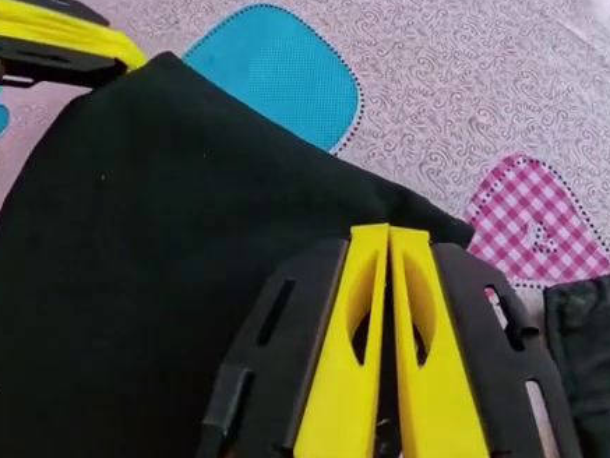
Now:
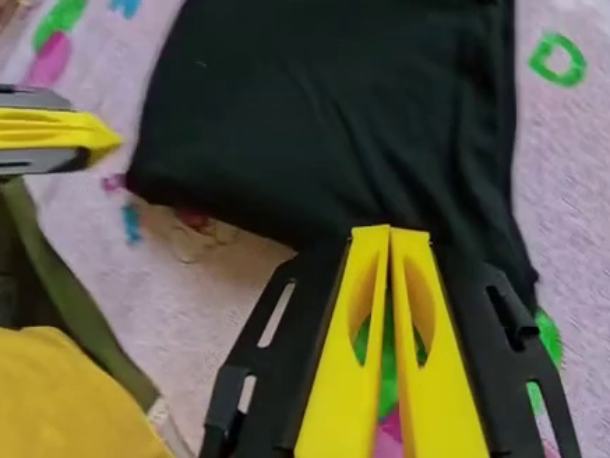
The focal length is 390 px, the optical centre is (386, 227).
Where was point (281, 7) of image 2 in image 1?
[69, 383]
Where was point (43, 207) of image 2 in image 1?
out of view
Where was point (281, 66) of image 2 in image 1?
out of view
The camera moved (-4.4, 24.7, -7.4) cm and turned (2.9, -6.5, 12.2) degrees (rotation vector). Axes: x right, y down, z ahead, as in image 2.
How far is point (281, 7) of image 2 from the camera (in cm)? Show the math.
Same point in image 1: (69, 383)
Lens distortion: too large to triangulate
Estimated depth ≈ 22.1 cm
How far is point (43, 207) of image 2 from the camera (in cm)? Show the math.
Same point in image 1: out of view, so can't triangulate
Estimated depth ≈ 29.5 cm
